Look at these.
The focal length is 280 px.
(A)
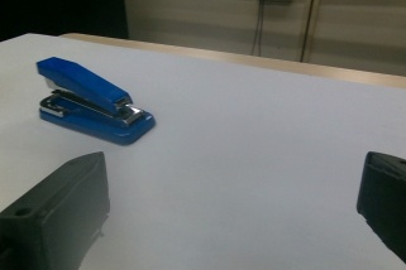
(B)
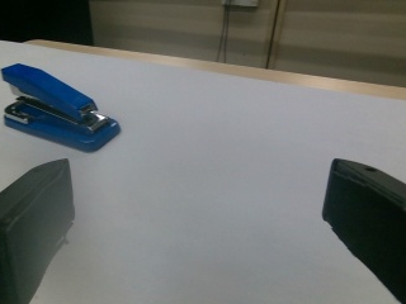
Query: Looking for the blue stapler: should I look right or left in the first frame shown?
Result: Left.
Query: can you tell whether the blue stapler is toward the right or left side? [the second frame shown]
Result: Left.
